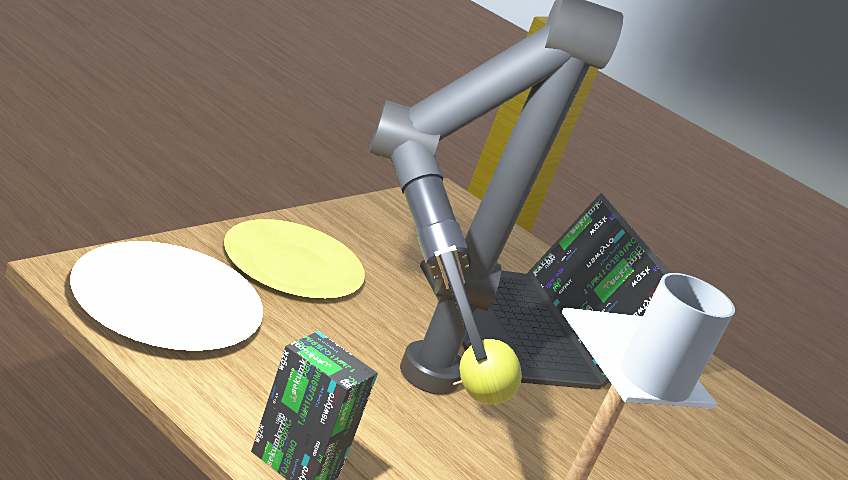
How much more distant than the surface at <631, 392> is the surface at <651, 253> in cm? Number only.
66
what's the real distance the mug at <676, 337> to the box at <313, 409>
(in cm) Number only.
42
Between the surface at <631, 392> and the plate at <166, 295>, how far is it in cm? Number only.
73
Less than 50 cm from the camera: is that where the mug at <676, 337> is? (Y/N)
N.
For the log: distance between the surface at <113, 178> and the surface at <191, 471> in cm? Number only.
126
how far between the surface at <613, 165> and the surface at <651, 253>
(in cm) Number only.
312
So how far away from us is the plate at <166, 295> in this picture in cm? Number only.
156
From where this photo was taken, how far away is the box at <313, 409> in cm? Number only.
126
